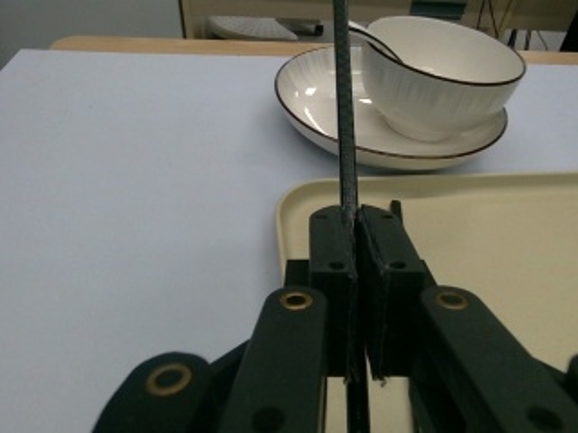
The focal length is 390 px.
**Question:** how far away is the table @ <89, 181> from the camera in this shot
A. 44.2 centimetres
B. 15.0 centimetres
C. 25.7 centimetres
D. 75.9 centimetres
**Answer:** C.

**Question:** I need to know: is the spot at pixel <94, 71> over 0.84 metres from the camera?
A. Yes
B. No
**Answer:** B.

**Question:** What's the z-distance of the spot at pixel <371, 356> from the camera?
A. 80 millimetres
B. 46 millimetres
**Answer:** A.

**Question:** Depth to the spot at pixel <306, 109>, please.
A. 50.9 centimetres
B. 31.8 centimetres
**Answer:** B.

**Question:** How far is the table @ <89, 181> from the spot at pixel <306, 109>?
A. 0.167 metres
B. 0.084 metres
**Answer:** A.

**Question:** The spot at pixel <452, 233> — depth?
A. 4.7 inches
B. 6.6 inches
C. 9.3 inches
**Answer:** C.

